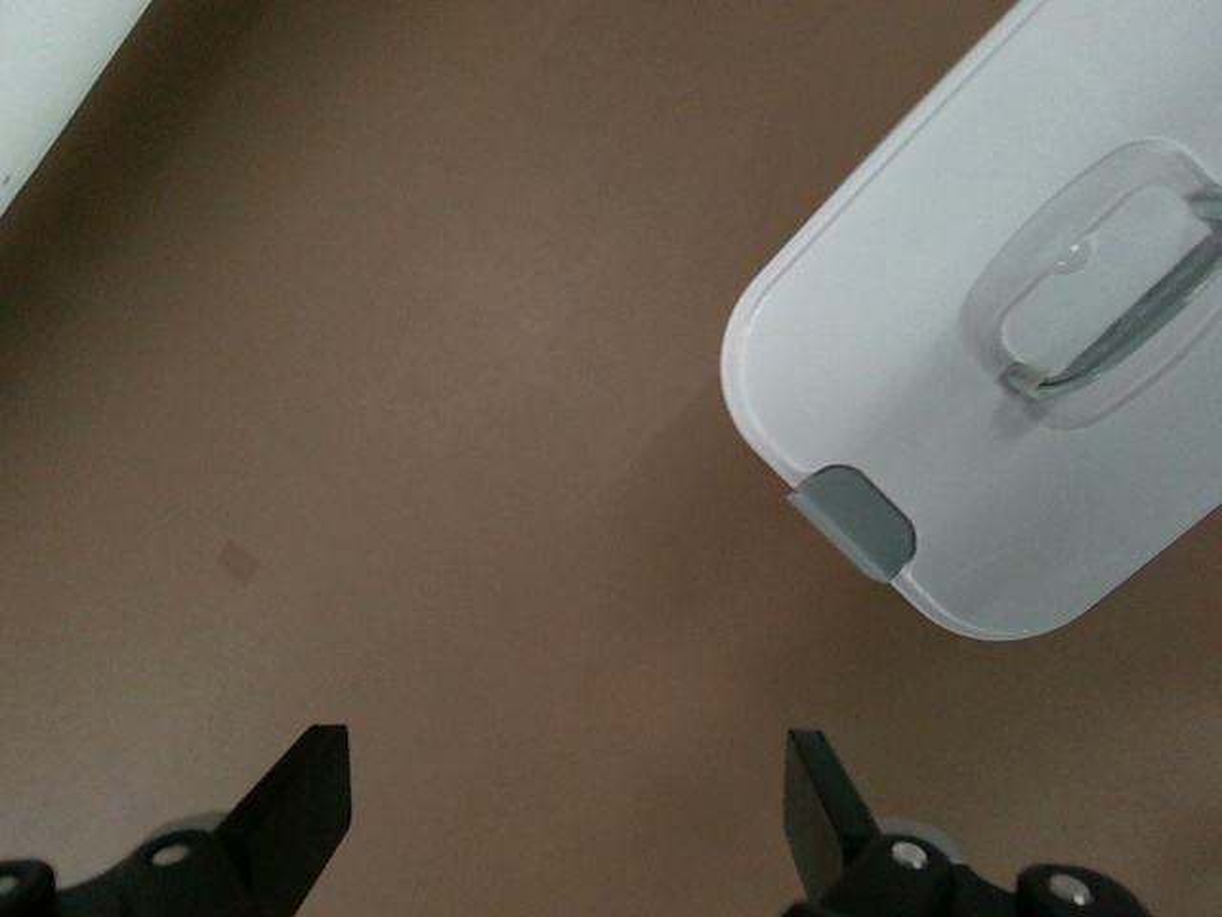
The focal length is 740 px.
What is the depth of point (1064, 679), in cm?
50.3
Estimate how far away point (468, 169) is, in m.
0.475
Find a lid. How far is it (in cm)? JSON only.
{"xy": [955, 459], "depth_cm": 35.0}
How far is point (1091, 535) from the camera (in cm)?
35.4
